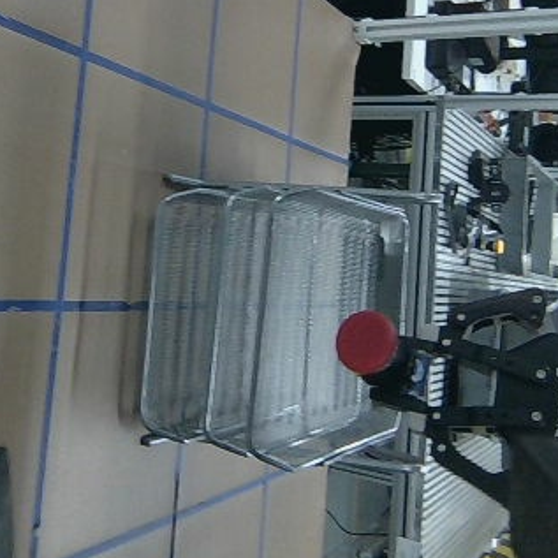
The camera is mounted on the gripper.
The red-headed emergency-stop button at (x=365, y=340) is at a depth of 0.605 meters.
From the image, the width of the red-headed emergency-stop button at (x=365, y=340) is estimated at 0.046 meters.
